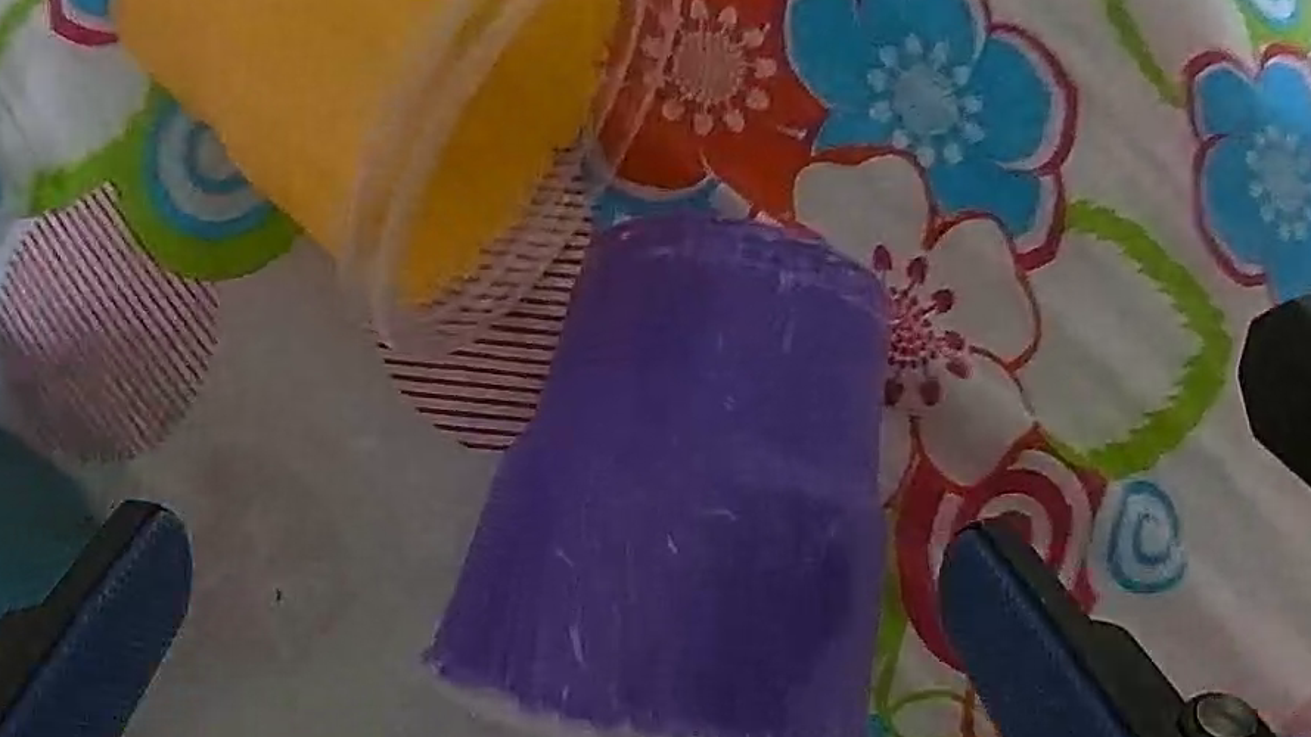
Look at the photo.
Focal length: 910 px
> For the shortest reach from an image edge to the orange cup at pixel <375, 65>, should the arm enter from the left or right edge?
left
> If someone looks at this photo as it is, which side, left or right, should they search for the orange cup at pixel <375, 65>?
left
